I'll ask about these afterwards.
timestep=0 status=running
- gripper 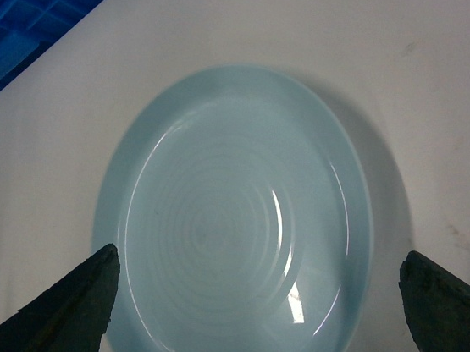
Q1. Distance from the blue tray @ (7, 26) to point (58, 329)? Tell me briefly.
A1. ~405 mm

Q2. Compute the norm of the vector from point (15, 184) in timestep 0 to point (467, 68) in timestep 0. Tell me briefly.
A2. I get 412 mm.

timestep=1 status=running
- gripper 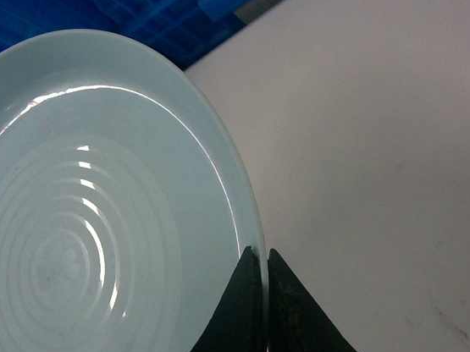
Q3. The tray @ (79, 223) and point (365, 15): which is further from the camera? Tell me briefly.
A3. Point (365, 15) is further.

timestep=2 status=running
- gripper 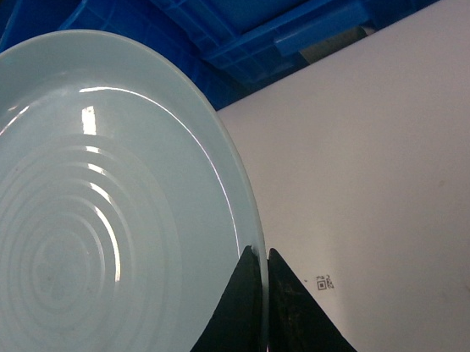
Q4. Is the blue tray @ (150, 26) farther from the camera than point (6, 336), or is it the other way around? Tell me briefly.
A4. That's the blue tray @ (150, 26).

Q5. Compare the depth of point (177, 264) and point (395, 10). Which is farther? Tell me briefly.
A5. Point (395, 10) is further.

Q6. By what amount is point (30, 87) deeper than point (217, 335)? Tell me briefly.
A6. Around 79 mm deeper.

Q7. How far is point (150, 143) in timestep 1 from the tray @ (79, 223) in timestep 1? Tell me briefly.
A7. Close to 43 mm.

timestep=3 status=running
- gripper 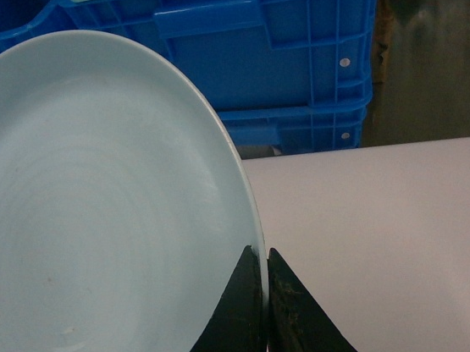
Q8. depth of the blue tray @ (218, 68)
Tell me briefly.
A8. 374 mm.

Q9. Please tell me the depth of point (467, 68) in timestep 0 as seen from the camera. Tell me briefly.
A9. Depth: 140 mm.

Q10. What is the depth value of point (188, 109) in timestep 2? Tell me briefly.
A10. About 110 mm.

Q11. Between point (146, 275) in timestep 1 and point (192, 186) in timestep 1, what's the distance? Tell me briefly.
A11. It comes to 36 mm.

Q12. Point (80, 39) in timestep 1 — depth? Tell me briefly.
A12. That's 126 mm.

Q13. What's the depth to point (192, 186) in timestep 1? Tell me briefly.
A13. I'd estimate 119 mm.

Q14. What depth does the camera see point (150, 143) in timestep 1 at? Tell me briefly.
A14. 127 mm or so.

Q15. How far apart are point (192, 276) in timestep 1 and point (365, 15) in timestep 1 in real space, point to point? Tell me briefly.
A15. It's about 247 mm.

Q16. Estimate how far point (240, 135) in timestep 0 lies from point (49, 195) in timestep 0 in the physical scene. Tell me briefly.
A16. Around 221 mm.

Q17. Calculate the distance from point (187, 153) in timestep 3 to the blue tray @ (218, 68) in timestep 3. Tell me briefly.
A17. About 281 mm apart.

